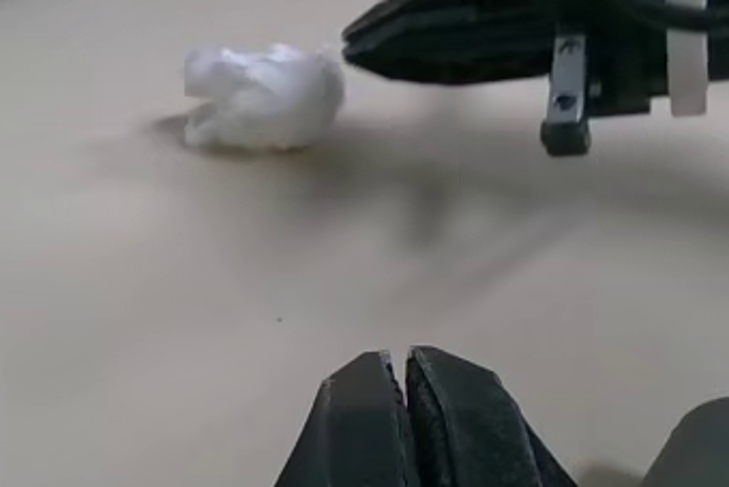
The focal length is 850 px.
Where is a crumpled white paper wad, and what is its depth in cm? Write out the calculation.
Location: (258, 97)
Endpoints: (191, 97), (344, 97)
Apparent size = 344 - 191 = 153 px
Real size ≈ 5.4 cm
Distance = focal length * real size / apparent size = 850 * 5.4 / 153 = 30.0 cm
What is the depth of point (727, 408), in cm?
17.6
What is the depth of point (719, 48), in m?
0.237
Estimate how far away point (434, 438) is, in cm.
7.5
